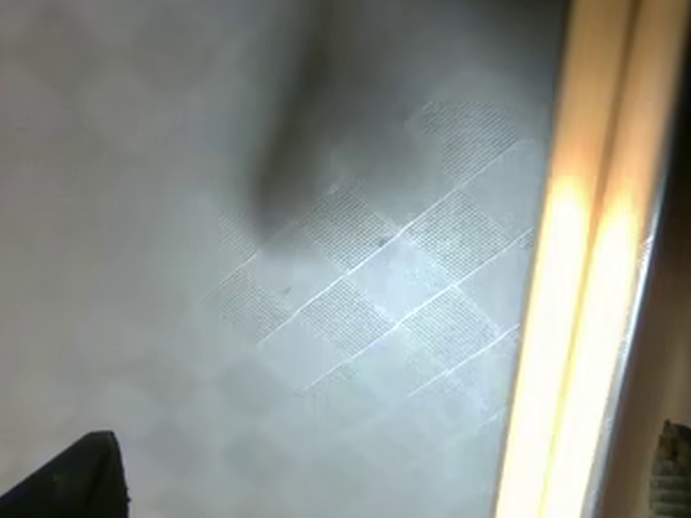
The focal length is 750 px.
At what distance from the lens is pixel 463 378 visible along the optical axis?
13.1 centimetres

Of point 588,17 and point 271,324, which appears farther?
point 271,324

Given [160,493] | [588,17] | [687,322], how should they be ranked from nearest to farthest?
[588,17] < [687,322] < [160,493]

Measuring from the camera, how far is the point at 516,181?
11.0 centimetres

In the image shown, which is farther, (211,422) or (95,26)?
(211,422)

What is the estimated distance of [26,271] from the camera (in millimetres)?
141

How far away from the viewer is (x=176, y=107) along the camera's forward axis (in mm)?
117

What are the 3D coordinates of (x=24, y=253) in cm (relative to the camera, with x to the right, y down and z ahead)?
(-5.7, -0.1, 13.9)

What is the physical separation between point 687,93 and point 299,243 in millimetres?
63

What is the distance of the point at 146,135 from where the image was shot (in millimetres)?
121

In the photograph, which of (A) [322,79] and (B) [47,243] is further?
(B) [47,243]

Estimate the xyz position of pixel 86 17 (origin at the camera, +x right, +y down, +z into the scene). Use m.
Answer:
(-0.038, -0.036, 0.113)

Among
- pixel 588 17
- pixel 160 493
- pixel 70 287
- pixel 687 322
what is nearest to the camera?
pixel 588 17

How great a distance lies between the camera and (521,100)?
104 mm

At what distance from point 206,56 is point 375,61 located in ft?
0.084

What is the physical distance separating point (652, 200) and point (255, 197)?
0.061 metres

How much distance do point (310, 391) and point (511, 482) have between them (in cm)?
4.0

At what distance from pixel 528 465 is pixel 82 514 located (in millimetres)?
80

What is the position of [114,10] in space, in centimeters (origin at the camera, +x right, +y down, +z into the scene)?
(-3.4, -3.7, 11.1)

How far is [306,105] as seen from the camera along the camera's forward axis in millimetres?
112

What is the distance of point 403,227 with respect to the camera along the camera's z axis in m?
0.119

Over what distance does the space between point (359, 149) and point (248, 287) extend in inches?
1.32

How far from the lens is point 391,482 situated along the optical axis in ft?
0.483
